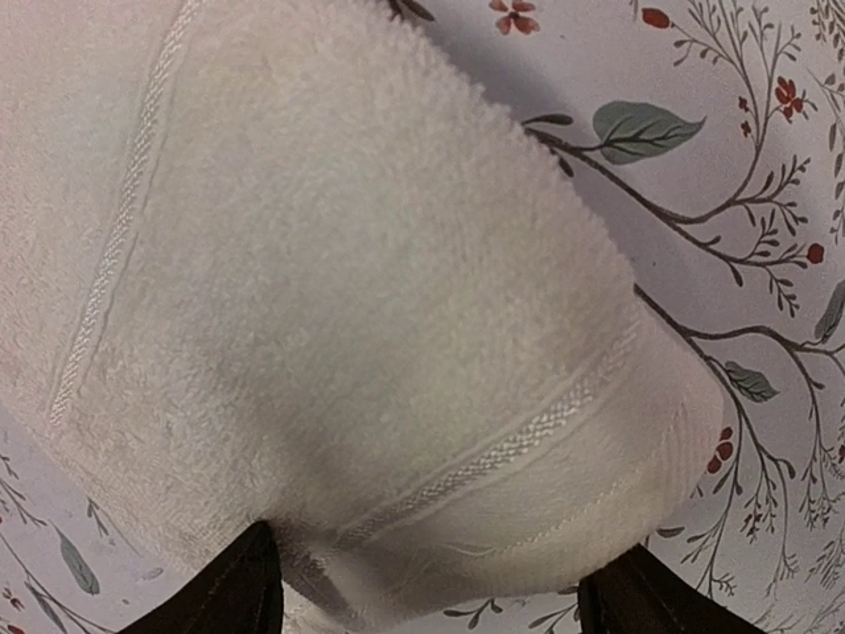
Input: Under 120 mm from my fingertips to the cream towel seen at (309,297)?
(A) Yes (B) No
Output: (A) Yes
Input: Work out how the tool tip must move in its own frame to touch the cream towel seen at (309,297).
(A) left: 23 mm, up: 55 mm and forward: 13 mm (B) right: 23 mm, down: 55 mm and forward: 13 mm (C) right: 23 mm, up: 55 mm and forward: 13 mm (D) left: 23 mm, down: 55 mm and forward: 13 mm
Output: (A) left: 23 mm, up: 55 mm and forward: 13 mm
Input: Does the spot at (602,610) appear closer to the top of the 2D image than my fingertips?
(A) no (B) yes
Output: (A) no
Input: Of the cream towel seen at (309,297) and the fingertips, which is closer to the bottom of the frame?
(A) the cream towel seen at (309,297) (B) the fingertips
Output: (B) the fingertips
